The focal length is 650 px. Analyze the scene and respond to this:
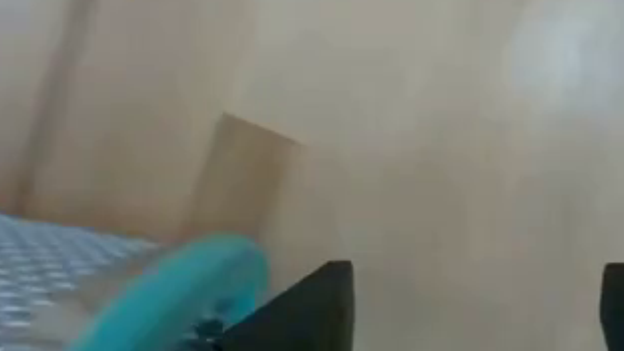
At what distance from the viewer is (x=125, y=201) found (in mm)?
204

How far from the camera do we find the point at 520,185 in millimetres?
188

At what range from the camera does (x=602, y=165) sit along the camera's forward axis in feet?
0.602

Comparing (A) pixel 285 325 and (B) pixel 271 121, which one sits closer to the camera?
(A) pixel 285 325

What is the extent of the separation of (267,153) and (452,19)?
0.217 ft

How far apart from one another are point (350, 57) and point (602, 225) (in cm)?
9.1

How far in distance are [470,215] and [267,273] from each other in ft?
0.207

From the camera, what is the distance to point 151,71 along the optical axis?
196 millimetres

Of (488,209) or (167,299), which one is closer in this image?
(167,299)

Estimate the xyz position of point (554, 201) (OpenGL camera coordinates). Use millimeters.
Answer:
(73, -8, -187)

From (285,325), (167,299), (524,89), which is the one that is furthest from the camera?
(524,89)

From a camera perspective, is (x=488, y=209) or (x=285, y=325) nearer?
(x=285, y=325)

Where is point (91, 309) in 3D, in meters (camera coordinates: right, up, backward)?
(-0.038, -0.024, -0.123)

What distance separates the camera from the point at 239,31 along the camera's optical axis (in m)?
0.191

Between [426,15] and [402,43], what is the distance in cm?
1.0

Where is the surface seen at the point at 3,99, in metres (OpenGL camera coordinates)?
(-0.087, 0.022, -0.203)

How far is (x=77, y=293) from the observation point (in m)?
0.130

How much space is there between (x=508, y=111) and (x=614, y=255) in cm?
5.6

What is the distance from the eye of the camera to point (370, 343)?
0.665 feet

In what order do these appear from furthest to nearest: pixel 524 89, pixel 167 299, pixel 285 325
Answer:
pixel 524 89
pixel 167 299
pixel 285 325

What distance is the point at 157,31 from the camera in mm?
194

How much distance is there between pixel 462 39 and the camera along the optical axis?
0.182m

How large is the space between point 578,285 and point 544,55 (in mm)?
72
